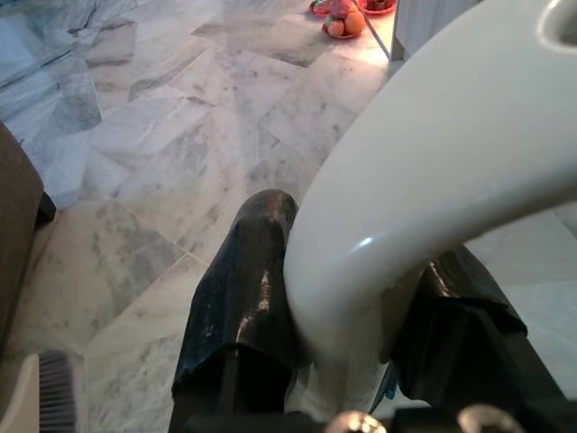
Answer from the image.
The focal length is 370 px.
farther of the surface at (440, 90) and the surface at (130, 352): The surface at (130, 352).
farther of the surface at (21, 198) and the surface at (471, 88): The surface at (21, 198).
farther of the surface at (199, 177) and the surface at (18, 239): The surface at (199, 177).
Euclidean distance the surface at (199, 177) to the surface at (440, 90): 104.8 cm.
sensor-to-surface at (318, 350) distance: 6.3 cm.
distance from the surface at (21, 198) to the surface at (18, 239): 10.1 cm.
